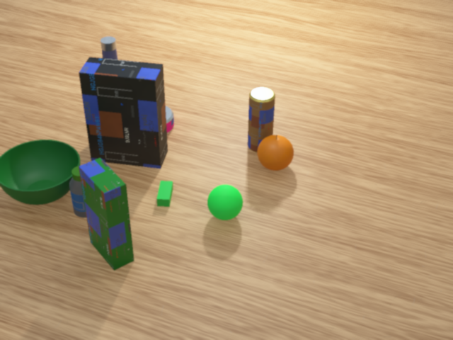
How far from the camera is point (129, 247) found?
1.21m

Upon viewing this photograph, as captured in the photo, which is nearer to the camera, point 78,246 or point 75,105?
point 78,246

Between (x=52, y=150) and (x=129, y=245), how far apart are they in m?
0.32

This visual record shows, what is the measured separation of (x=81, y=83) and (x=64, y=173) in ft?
0.61

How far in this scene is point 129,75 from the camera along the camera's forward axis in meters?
1.32

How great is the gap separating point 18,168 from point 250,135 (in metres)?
0.47

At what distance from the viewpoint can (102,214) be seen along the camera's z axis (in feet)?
3.77

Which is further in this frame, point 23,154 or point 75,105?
point 75,105

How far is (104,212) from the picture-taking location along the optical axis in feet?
3.72

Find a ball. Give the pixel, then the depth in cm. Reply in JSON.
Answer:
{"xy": [225, 202], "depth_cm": 127.1}

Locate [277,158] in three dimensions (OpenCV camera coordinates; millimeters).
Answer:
(102, -23, 1390)

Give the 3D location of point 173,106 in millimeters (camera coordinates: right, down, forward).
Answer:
(-124, -147, 1618)

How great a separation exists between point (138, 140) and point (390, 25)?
0.91 metres

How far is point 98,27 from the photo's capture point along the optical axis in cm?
192.2

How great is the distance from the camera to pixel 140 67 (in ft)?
4.39

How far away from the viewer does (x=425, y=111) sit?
1.61 meters

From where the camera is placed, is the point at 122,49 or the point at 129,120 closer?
the point at 129,120

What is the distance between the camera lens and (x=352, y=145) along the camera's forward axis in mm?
1504

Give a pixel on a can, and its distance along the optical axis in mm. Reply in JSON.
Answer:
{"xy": [260, 116], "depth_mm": 1418}
